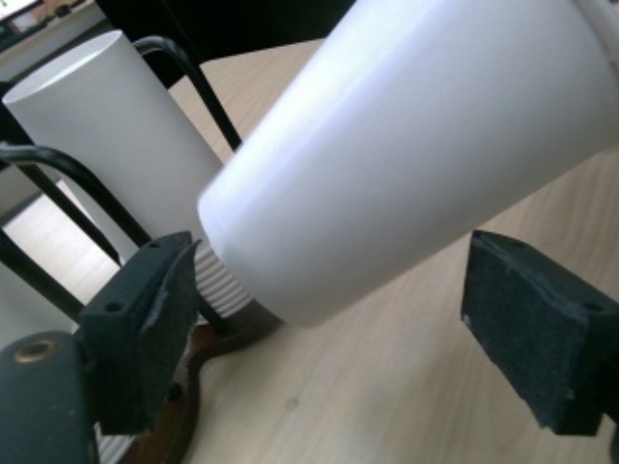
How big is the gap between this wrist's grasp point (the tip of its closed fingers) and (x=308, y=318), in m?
0.020

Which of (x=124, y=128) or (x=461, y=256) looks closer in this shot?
(x=124, y=128)

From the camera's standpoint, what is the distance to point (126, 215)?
0.525 feet

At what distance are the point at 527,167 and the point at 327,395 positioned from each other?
12.6cm

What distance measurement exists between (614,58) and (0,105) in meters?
0.965

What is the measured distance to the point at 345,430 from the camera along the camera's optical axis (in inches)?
6.61

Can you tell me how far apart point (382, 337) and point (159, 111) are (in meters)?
0.138

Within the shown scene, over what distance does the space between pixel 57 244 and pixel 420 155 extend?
386 millimetres

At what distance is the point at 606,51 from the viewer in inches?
3.40

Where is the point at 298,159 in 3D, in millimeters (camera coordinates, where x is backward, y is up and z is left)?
(-101, 18, 3)

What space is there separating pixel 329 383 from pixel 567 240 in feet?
0.410

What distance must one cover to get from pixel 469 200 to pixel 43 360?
0.302 ft

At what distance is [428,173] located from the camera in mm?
97

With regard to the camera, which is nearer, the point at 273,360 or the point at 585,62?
the point at 585,62

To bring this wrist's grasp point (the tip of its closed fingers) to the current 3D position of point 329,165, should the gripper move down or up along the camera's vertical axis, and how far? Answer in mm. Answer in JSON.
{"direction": "up", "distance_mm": 22}

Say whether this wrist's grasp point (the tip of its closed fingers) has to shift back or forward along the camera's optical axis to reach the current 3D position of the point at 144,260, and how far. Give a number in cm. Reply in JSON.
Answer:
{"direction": "back", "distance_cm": 2.9}

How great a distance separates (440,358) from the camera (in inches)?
6.91

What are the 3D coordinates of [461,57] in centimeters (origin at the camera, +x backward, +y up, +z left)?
(-8.9, 3.7, -3.2)

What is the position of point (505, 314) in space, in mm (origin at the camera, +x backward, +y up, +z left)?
(-87, -17, -40)

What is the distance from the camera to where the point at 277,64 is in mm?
502

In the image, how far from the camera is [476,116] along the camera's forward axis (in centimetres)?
9.1

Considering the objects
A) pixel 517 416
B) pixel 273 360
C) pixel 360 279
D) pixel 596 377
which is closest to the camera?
pixel 596 377

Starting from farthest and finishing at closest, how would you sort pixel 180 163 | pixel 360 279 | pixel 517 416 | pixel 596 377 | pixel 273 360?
pixel 273 360 → pixel 180 163 → pixel 517 416 → pixel 360 279 → pixel 596 377

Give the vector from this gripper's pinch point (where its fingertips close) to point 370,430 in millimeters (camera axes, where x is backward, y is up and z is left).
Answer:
(-52, -71, -19)

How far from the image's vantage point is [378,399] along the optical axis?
0.565ft

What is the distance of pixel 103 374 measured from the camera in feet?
0.221

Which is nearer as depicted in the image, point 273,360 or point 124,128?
point 124,128
